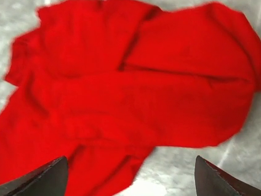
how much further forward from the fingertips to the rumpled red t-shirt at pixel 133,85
11.3 cm
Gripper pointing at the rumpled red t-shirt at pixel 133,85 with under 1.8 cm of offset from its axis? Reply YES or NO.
NO
